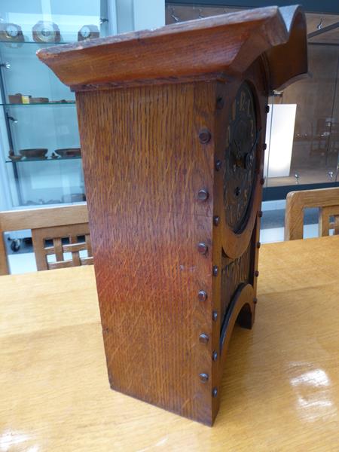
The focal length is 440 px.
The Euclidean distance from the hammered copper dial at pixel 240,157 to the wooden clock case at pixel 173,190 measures 0.121 m.
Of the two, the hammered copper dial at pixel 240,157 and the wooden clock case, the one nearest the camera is the wooden clock case.
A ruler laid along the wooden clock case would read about 0.433 m.
